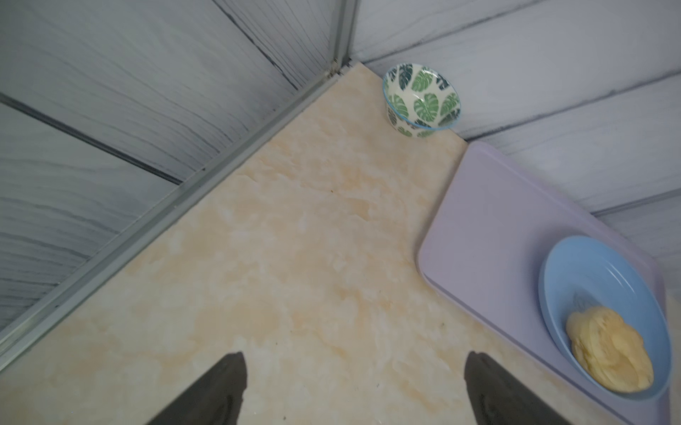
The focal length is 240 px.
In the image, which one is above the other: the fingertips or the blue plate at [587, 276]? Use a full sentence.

The blue plate at [587, 276] appears above the fingertips in the image.

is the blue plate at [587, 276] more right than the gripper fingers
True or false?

True

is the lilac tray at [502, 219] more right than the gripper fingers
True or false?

True

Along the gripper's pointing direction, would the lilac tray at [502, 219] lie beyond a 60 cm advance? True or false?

False

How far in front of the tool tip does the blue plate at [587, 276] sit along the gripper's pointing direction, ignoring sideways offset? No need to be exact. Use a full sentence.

The approach depth from the fingertips to the blue plate at [587, 276] is about 22 cm.

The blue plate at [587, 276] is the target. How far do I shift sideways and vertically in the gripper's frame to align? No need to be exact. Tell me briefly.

Go 36 cm to the right and 14 cm down.

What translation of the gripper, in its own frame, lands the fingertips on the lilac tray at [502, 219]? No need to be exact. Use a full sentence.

Move 24 cm to the right, 7 cm down and 27 cm forward.

